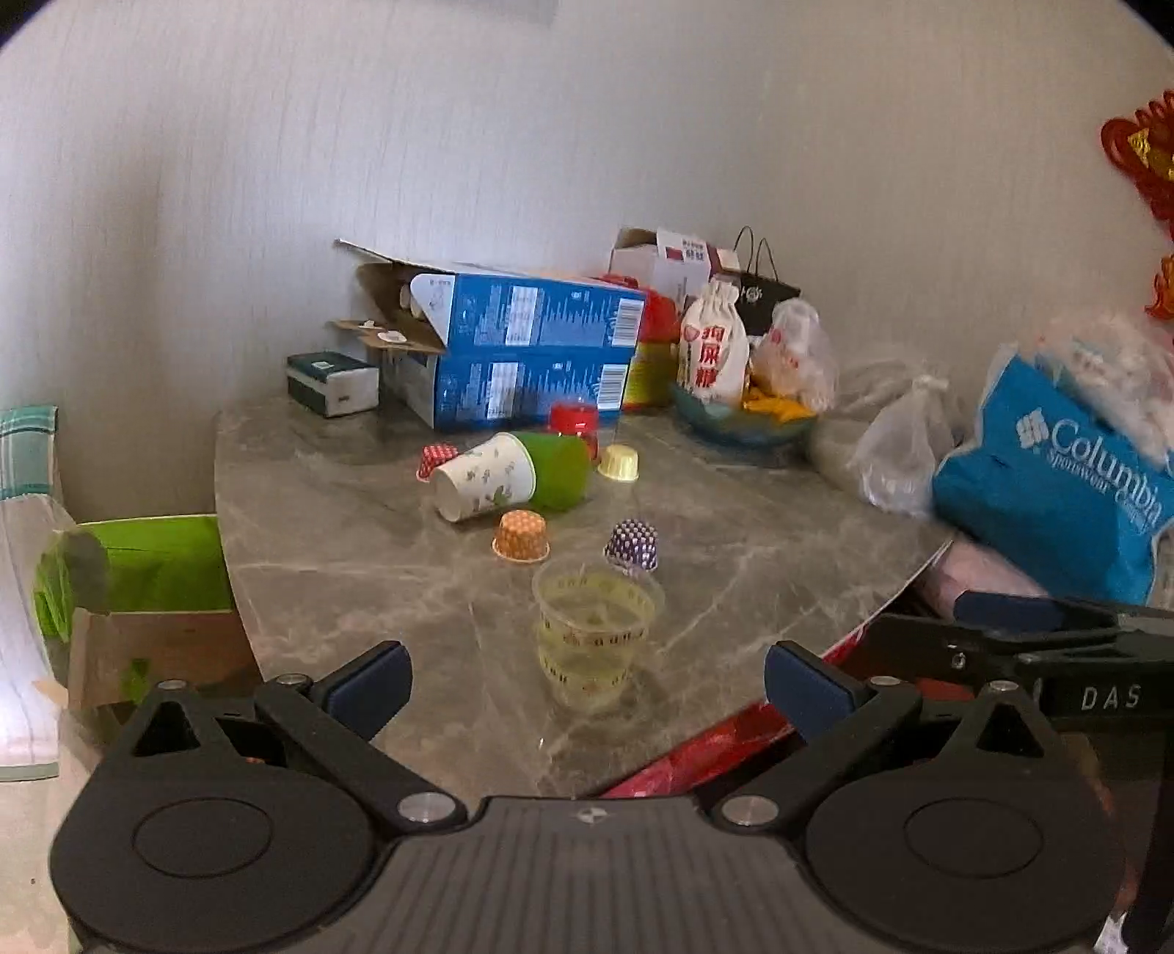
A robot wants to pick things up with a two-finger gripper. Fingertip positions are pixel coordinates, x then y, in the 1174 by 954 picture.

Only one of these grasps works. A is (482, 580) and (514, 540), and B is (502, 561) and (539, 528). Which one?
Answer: B

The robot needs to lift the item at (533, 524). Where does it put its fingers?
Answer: [[483, 539], [559, 548]]

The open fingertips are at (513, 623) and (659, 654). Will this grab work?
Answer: Yes

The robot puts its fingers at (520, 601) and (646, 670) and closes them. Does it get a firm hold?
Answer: Yes

